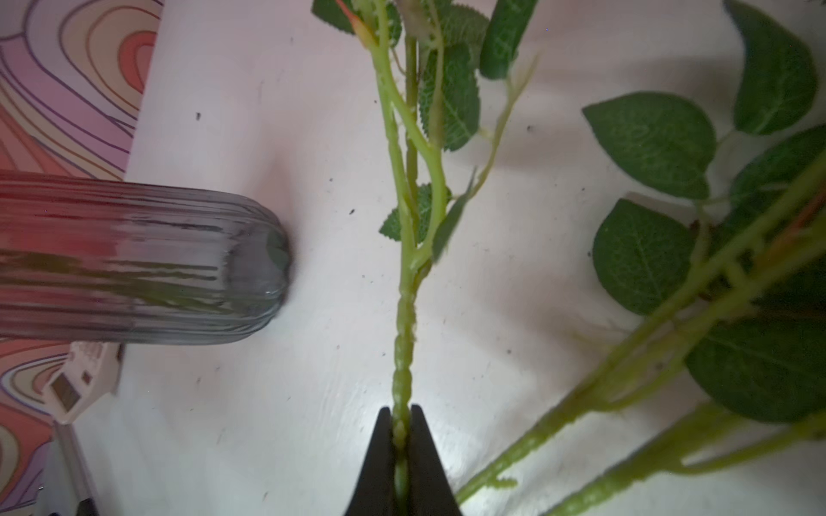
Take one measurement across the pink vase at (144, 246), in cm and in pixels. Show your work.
Actual size ≈ 8.4 cm
Opposite edges: (141, 343), (147, 184)
Apparent size = √((147 - 141)² + (343 - 184)²) = 159 px
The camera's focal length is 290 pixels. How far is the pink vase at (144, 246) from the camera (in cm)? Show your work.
Depth = focal length × actual size / apparent size = 290 × 8.4 / 159 = 15.3 cm
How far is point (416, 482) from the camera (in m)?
0.064
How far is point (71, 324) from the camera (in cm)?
13.8
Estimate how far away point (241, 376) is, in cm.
23.8
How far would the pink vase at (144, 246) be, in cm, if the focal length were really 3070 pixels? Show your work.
Depth = focal length × actual size / apparent size = 3070 × 8.4 / 159 = 162.2 cm
